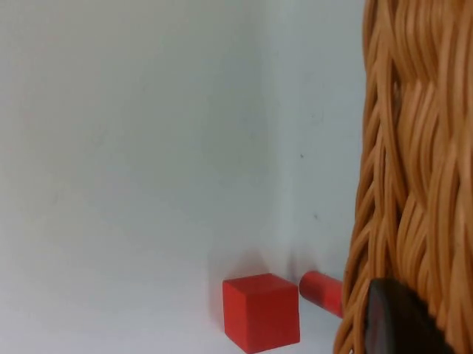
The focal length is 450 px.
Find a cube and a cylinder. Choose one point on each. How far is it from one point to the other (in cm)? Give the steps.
Cube: at (262, 310), depth ≈ 36.4 cm
Cylinder: at (321, 290), depth ≈ 40.6 cm
Difference across the image ≈ 5.5 cm
Depth difference = 40.6 − 36.4 = 4.2 cm
Distance = √(difference across the image² + depth difference²) = √(5.5² + 4.2²) = 6.9 cm
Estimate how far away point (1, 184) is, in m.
0.329
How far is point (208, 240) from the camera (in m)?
0.396
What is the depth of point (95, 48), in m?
0.352
